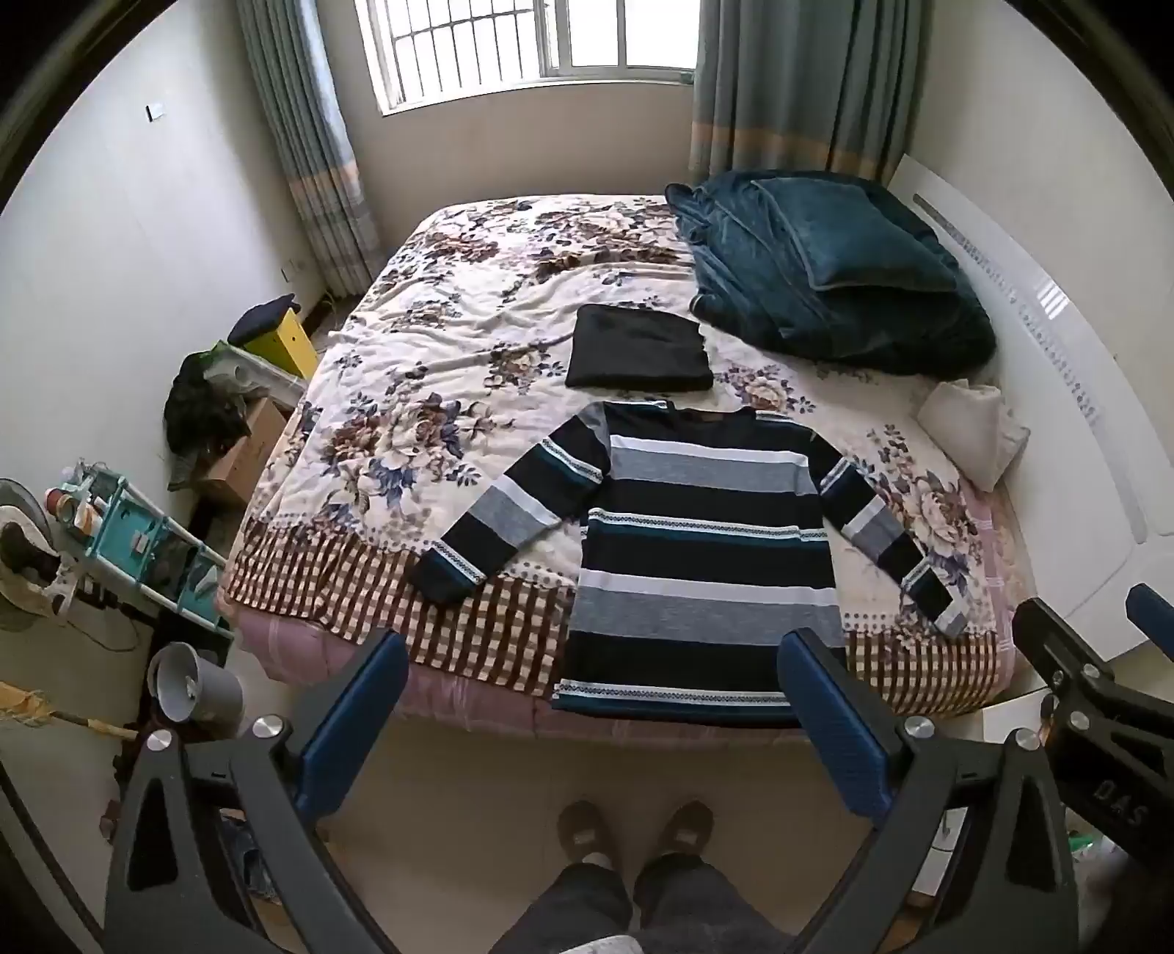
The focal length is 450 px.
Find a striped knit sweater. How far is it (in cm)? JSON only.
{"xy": [706, 555], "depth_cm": 68.6}
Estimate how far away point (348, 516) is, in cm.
76.2
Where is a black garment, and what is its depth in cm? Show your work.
Pixel: (633, 349)
Opposite edges: (572, 345), (705, 353)
Span in the image = √((705 - 572)² + (353 - 345)²) = 133 px
True span ≈ 28.6 cm
Depth = focal length · true span / span in the image = 450 · 28.6 / 133 = 96.8 cm
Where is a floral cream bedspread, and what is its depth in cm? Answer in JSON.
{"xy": [438, 382], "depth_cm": 93.0}
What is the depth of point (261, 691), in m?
1.015
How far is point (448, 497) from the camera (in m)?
0.772
